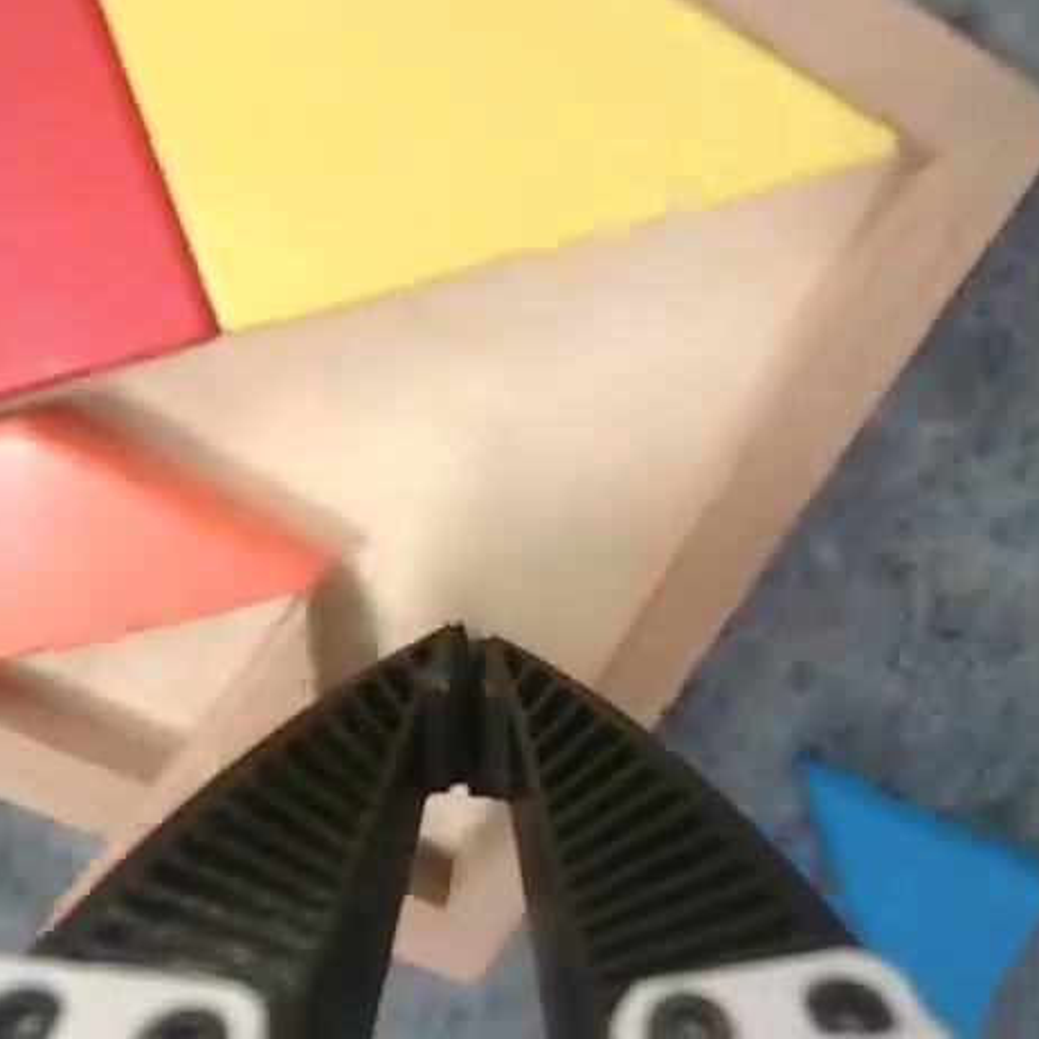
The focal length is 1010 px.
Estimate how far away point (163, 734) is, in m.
0.120
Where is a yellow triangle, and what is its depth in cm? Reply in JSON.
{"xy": [374, 127], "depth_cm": 9.4}
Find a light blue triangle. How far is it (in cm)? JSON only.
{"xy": [950, 902], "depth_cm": 12.5}
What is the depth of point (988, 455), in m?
0.118
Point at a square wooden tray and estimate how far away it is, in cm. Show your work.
Location: (558, 453)
Endpoints: (25, 804), (1010, 75)
Size in pixels = √((1010 − 25)² + (804 − 75)²) = 1225 px
True size ≈ 13.0 cm
Distance from the camera = focal length × true size ÷ size in pixels = 1010 × 13.0 ÷ 1225 = 10.7 cm
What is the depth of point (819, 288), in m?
0.105
